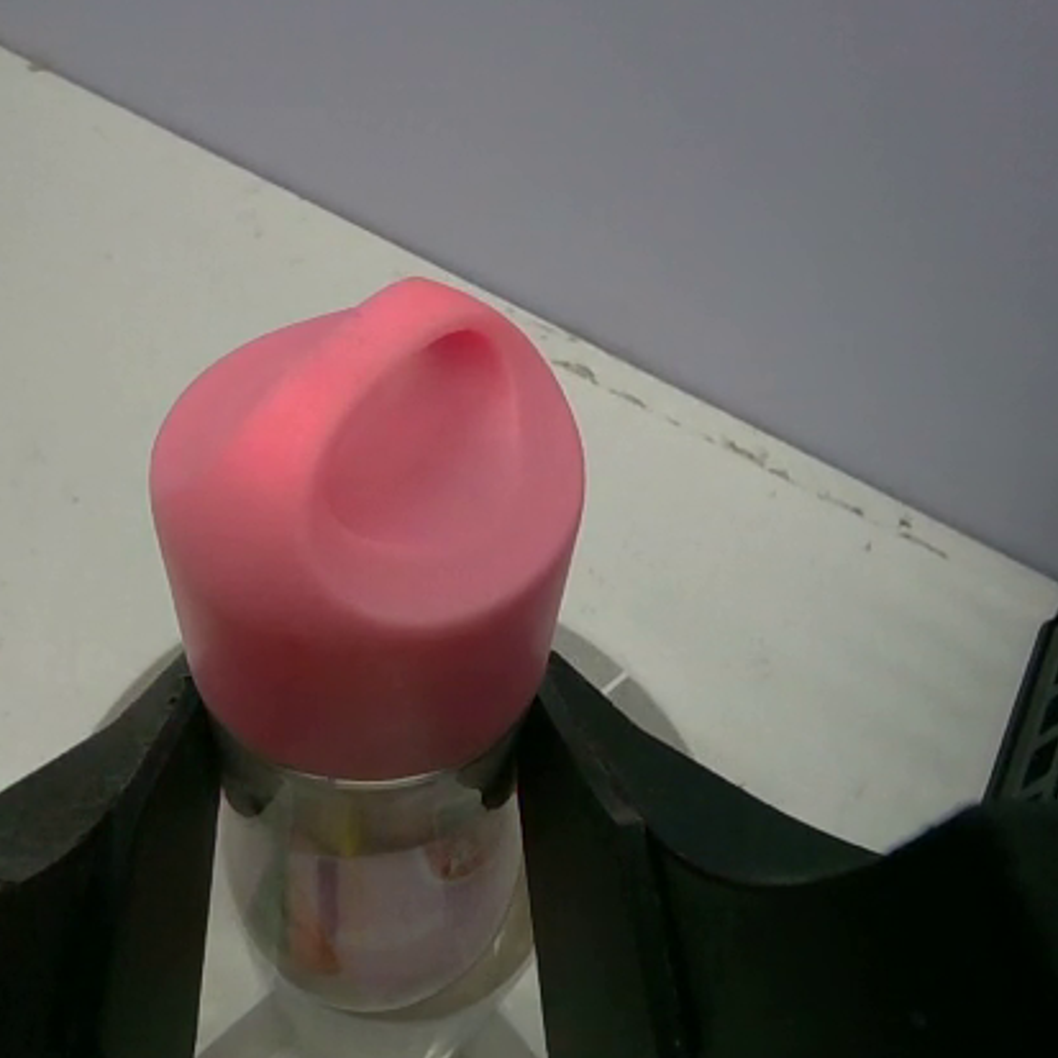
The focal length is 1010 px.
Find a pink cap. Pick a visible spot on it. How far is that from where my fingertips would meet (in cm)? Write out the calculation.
Where the fingertips would meet: at (365, 682), depth ≈ 14.9 cm
Pink cap: at (370, 472), depth ≈ 9.7 cm
Ahead = object depth - fingertip depth = 9.7 - 14.9 = -5.2 cm
Right of the fingertips ≈ 0.1 cm
Down from the fingertips ≈ -2.8 cm
Straight-line distance = sqrt(ahead^2 + right^2 + down^2) = sqrt((-5.2)^2 + 0.1^2 + (-2.8)^2) = 5.9 cm
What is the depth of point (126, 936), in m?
0.087
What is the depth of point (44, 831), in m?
0.083
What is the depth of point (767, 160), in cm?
32.3
